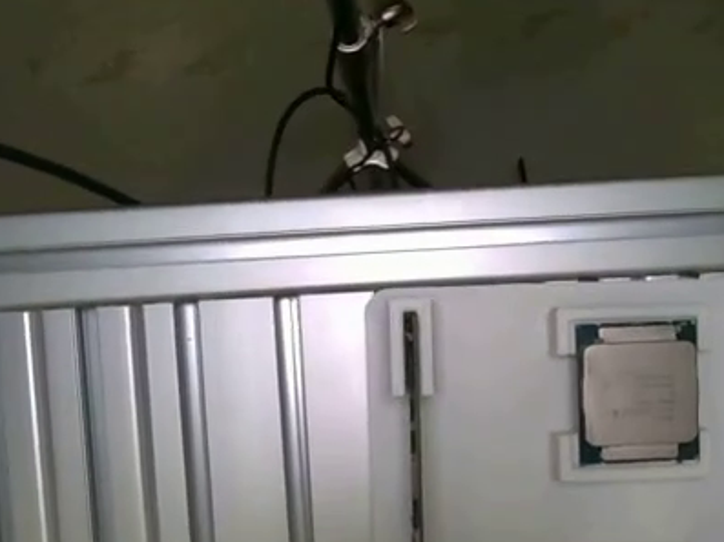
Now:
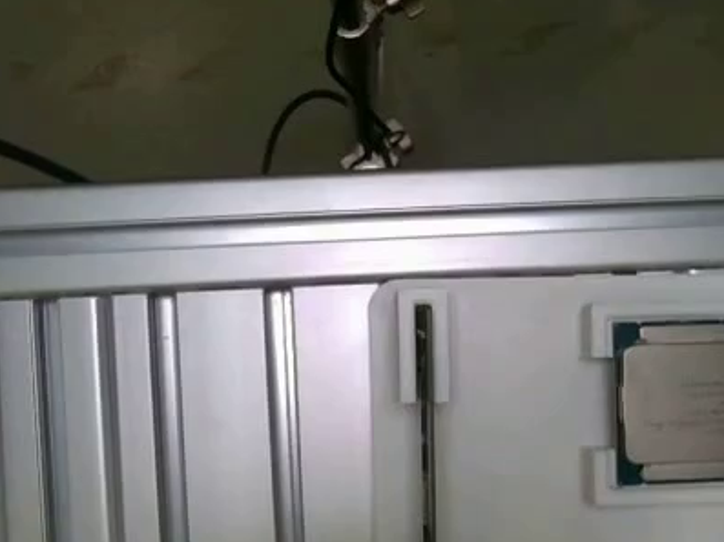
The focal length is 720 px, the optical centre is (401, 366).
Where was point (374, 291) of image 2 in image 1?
[370, 298]
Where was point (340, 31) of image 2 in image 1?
[340, 47]
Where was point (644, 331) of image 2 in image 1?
[603, 331]
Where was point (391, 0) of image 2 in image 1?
[386, 16]
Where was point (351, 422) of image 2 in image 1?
[350, 412]
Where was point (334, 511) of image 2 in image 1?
[338, 490]
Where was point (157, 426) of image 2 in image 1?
[183, 417]
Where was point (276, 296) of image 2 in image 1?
[284, 302]
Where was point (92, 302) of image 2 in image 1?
[125, 310]
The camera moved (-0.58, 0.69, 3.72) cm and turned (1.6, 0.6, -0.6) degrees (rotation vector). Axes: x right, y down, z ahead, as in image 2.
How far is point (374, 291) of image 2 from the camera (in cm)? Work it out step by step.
Same point in image 1: (370, 298)
Lens distortion: small
With the camera's turn undone = (370, 298) rotated by (-1.6, -0.6, 0.6) degrees = (363, 318)
Shift in y = 318 - 291 = 27 px
Pixels from centre = 318 - 366 = -48 px
Depth = (focal length * move down - pixels from centre * move ahead) / shift = (720 * 0.69 - (-48) * 3.72) / 27 = (496.8 - (-178.56)) / 27 = 675.36 / 27 = 25.0 cm
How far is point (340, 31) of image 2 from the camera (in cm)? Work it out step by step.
Same point in image 1: (340, 47)
Lens distortion: small
With the camera's turn undone = (340, 47) rotated by (-1.6, -0.6, 0.6) degrees = (336, 70)
Shift in y = 70 - 31 = 39 px
Pixels from centre = 70 - 366 = -296 px
Depth = (focal length * move down - pixels from centre * move ahead) / shift = (720 * 0.69 - (-296) * 3.72) / 39 = (496.8 - (-1101.12)) / 39 = 1597.92 / 39 = 41.0 cm
